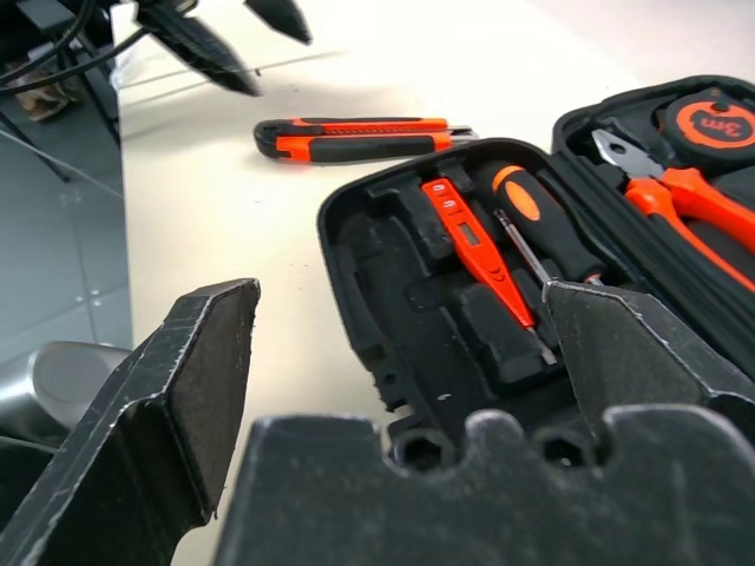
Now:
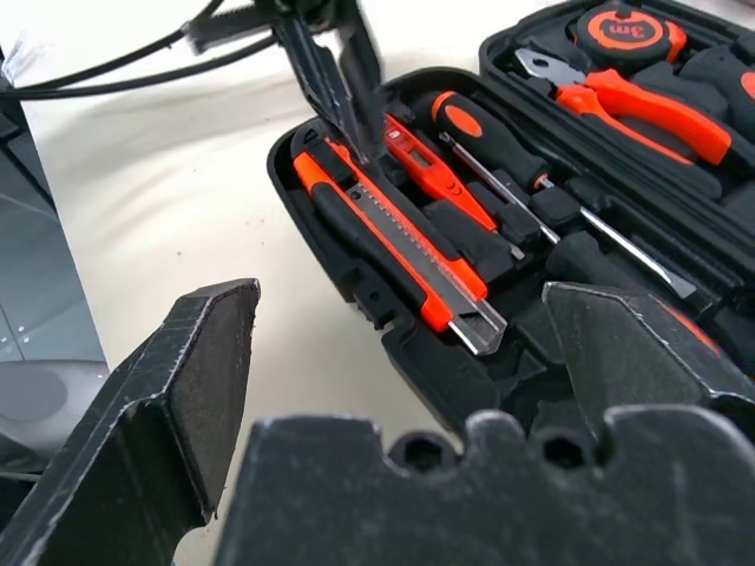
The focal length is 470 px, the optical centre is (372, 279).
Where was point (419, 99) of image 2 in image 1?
[482, 169]
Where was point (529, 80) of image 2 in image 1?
[599, 167]
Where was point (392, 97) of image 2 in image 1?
[455, 162]
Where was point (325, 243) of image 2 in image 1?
[356, 308]
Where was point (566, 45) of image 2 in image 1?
[650, 132]
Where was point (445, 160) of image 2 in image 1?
[494, 241]
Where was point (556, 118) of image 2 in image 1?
[620, 215]
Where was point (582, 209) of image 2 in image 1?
hidden
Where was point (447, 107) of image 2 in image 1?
[508, 183]
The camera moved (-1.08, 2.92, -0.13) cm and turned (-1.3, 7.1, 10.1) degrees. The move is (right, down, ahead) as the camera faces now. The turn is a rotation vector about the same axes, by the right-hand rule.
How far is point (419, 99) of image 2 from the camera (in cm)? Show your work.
Same point in image 1: (482, 169)
Lens distortion: small
Corrected for the turn = (482, 169) rotated by (1.3, -7.1, -10.1) degrees = (401, 148)
Disparity in y = 148 - 99 = 49 px
Pixels from centre = 148 - 279 = -131 px
Depth = (focal length * move down - pixels from centre * move ahead) / disparity = (470 * 2.92 - (-131) * (-0.13)) / 49 = (1372.4 - 17.03) / 49 = 1355.37 / 49 = 27.7 cm
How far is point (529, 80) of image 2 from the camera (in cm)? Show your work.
Same point in image 1: (599, 167)
Lens distortion: small
Corrected for the turn = (599, 167) rotated by (1.3, -7.1, -10.1) degrees = (510, 130)
Disparity in y = 130 - 80 = 50 px
Pixels from centre = 130 - 279 = -149 px
Depth = (focal length * move down - pixels from centre * move ahead) / disparity = (470 * 2.92 - (-149) * (-0.13)) / 50 = (1372.4 - 19.37) / 50 = 1353.03 / 50 = 27.1 cm
